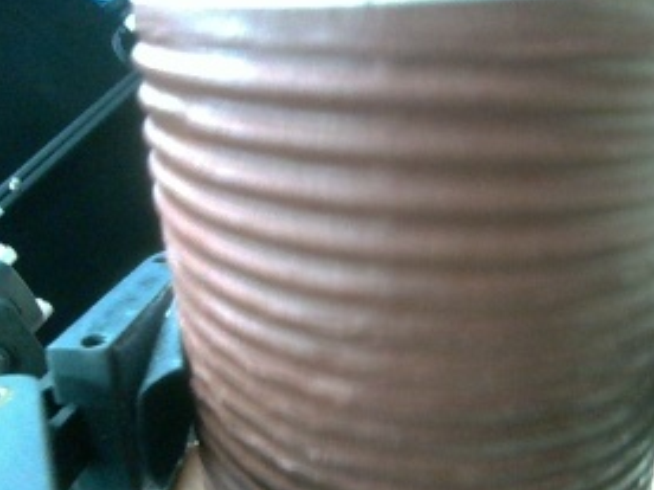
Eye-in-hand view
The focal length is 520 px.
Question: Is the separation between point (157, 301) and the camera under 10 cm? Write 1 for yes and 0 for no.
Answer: 1

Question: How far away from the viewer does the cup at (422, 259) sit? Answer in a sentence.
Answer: The cup at (422, 259) lies at roughly 5.1 cm from the camera.

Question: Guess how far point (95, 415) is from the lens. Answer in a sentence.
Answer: The picture puts point (95, 415) at a depth of 6.7 cm.

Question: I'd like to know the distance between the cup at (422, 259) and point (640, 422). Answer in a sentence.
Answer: As the crow flies, the cup at (422, 259) to point (640, 422) is 4.1 cm.

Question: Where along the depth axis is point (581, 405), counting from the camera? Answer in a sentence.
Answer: As far as I can tell, point (581, 405) is 5.9 cm from the camera.

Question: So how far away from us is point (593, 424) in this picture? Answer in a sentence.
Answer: Point (593, 424) has a depth from the camera of 6.0 cm.

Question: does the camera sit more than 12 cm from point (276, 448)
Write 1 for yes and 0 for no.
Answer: 0

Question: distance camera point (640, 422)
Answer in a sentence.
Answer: The estimated depth of point (640, 422) from the camera is 6.5 cm.

